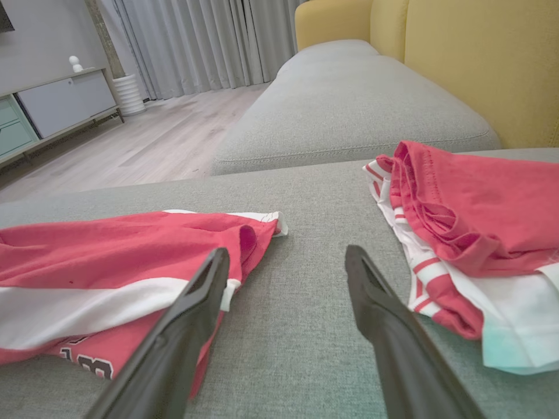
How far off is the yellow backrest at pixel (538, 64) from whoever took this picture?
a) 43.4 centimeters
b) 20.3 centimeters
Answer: a)
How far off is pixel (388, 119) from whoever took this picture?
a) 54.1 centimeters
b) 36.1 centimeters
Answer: a)
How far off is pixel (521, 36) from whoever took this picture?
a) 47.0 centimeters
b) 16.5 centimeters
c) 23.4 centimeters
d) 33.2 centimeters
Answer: a)
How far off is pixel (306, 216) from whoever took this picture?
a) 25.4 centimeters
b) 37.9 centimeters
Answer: a)
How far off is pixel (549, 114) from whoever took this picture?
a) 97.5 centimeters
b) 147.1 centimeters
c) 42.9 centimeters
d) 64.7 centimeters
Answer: c)
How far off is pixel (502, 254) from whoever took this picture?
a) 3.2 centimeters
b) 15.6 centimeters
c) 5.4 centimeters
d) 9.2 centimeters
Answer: b)
